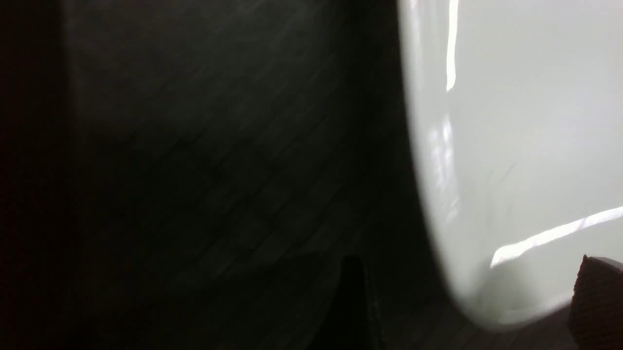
The camera is separated from point x=392, y=124 by 0.122m.
Straight-line distance, point x=94, y=278 to the plate seen at x=525, y=146: 0.132m.
The distance from the camera to point x=357, y=240 is 0.128m.
The camera sees the plate seen at x=525, y=146 at a depth of 0.145m.
Point x=278, y=318 is more remote from the camera than point x=166, y=151 by 0.025m.
The real-world distance between point x=357, y=240 and point x=179, y=13 is approximately 0.075m.
Measured in 3D, the distance from point x=278, y=318 to point x=173, y=275 is 0.034m.
The camera depth at point x=173, y=275 is 0.107m.
